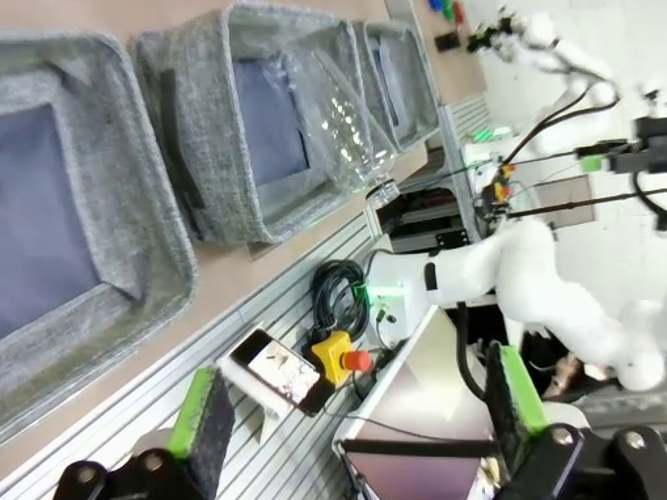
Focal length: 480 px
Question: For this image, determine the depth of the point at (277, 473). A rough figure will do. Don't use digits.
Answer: twenty-eight inches

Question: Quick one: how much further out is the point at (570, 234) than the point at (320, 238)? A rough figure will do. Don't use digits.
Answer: ninety-seven inches

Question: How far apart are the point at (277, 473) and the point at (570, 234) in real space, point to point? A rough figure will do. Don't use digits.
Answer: one hundred twenty inches

